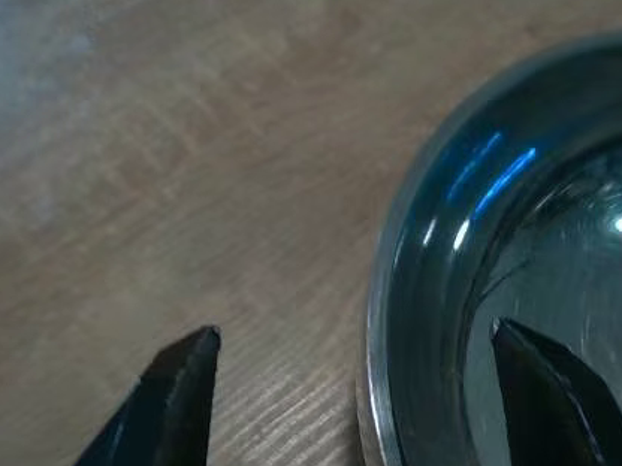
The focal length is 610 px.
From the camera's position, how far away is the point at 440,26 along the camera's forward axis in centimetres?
24.4

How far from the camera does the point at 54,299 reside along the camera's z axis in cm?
17.7

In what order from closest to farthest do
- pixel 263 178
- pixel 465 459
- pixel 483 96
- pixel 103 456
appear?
pixel 103 456 → pixel 465 459 → pixel 483 96 → pixel 263 178

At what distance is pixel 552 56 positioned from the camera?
162 millimetres

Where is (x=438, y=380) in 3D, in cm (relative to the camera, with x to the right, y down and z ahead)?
(2.9, 3.3, 13.4)

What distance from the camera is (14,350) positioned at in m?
0.168

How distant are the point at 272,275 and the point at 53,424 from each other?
74mm

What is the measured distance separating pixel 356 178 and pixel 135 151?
0.249 feet

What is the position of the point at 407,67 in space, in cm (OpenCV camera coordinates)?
(3.6, -6.2, 23.2)

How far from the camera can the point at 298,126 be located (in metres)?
0.216

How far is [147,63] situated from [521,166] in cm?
14.3

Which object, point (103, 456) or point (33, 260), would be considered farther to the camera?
point (33, 260)

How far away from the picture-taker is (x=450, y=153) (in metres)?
0.153

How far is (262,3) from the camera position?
0.810ft

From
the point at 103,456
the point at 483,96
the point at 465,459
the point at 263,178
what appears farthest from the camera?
the point at 263,178

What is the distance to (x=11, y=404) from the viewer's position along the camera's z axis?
16.0cm

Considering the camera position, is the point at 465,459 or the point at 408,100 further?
the point at 408,100

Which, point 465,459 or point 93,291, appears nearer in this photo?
point 465,459

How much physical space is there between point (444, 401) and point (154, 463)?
7.9 centimetres

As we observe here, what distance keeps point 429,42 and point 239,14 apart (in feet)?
0.248

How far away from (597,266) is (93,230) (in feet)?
0.489

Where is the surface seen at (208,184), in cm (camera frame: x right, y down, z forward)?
(-3.4, -1.6, 20.1)

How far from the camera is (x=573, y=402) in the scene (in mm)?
81
